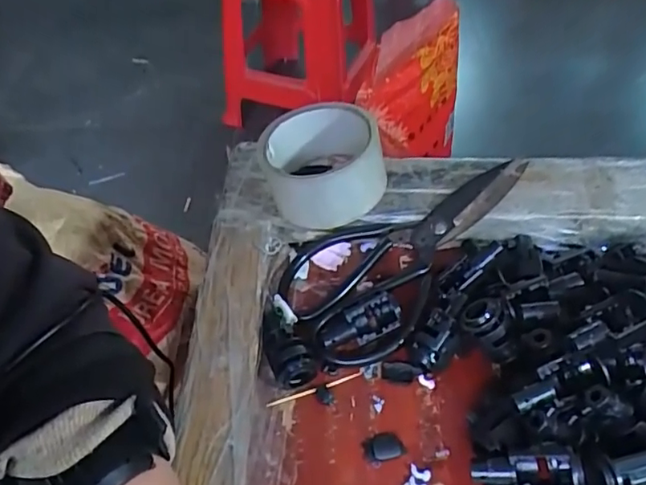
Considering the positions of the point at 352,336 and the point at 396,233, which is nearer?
the point at 352,336

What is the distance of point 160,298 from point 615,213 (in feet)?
1.90

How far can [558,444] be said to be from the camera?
0.28m

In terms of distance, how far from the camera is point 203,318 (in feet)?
1.19

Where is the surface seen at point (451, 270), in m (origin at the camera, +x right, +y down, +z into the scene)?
(0.089, 0.019, 0.385)

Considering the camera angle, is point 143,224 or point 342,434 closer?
point 342,434

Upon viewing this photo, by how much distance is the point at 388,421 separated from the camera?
33.1 cm

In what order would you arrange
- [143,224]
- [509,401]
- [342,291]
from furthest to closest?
[143,224]
[342,291]
[509,401]

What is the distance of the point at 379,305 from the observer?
362 millimetres

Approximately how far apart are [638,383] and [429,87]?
0.53 m

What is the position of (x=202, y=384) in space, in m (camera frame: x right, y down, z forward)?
(-0.072, 0.085, 0.333)

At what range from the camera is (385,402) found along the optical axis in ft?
1.11

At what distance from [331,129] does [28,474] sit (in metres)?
0.30

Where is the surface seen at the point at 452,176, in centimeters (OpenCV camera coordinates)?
(10.0, -5.1, 42.8)

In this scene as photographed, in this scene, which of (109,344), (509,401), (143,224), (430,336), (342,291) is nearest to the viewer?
(109,344)

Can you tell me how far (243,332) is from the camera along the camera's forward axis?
352 mm

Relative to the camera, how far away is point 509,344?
330mm

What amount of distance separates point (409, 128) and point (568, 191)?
364mm

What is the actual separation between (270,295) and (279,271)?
0.03 metres

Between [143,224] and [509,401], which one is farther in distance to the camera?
[143,224]

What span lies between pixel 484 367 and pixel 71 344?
0.783 ft

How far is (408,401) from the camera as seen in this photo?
0.34 m

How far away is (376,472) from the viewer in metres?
0.31
